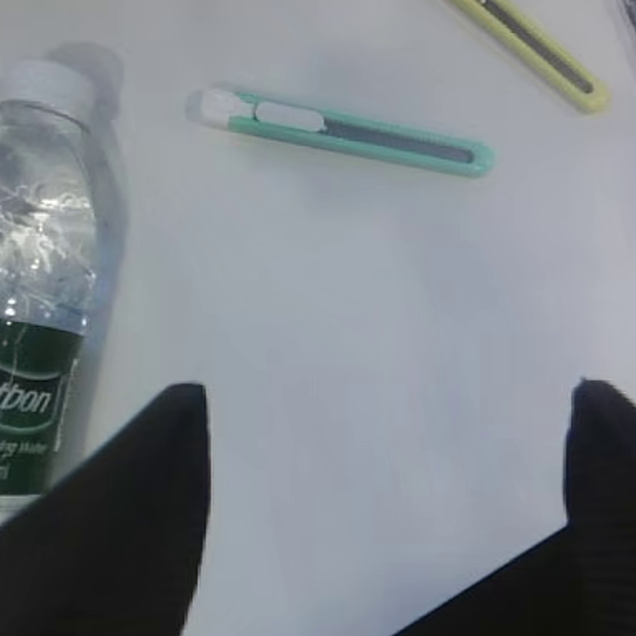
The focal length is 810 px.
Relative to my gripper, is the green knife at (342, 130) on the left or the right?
left
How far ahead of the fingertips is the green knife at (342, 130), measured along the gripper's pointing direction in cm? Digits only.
23.9
